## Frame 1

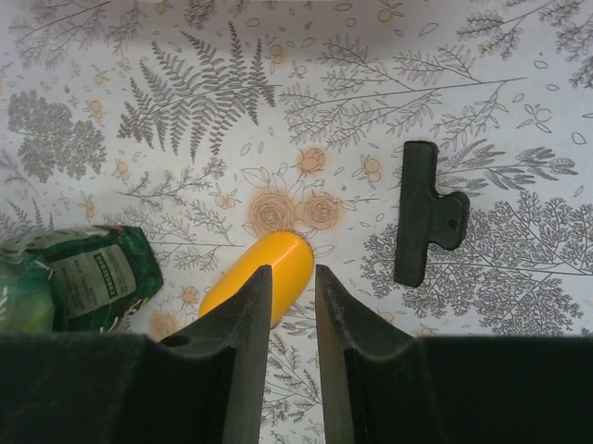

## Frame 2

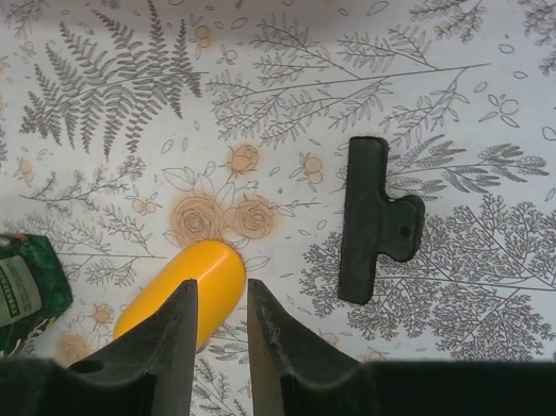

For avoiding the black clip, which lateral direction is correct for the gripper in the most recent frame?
left
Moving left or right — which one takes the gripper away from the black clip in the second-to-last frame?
left
